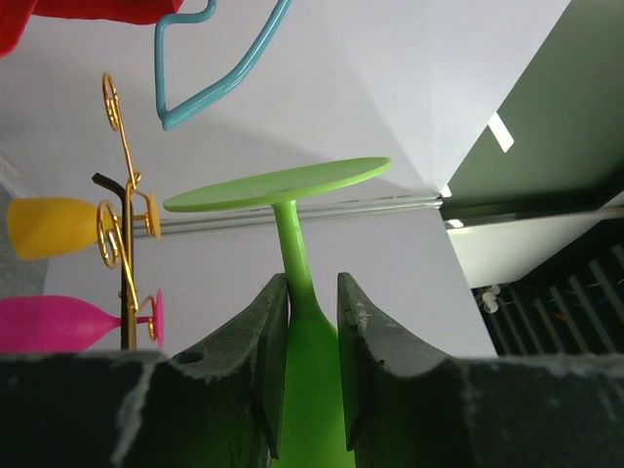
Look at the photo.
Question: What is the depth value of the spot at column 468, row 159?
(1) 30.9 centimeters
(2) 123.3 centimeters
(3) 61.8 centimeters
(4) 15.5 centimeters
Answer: 2

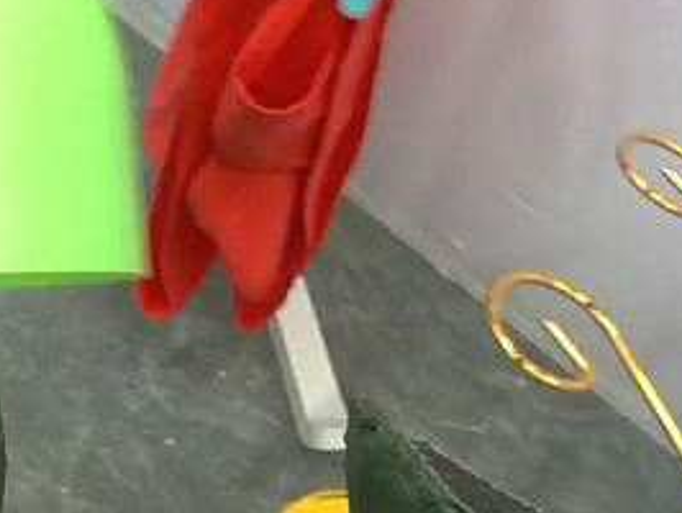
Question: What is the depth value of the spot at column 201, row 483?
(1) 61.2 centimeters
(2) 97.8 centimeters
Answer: 1

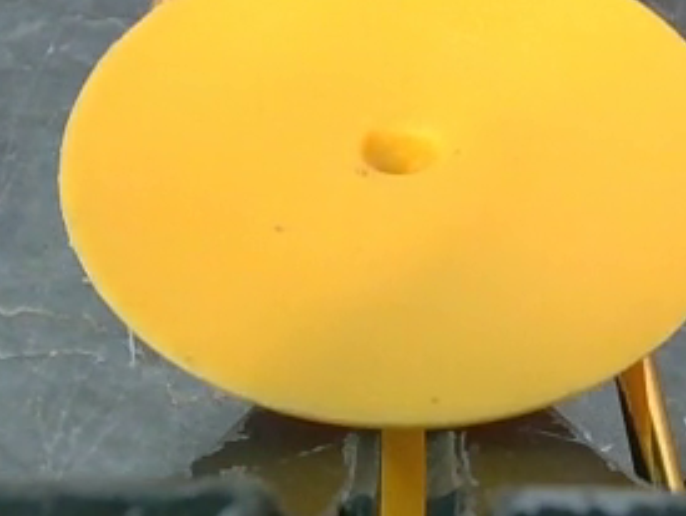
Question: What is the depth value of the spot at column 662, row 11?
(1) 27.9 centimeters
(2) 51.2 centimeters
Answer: 2

